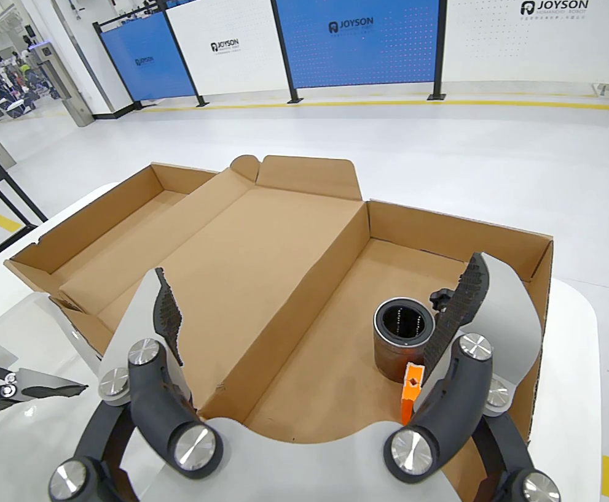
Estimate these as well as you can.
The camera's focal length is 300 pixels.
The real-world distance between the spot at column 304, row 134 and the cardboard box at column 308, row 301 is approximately 2.27 metres.
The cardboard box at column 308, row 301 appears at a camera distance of 0.33 metres.
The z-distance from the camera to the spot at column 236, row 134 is 2.71 metres.
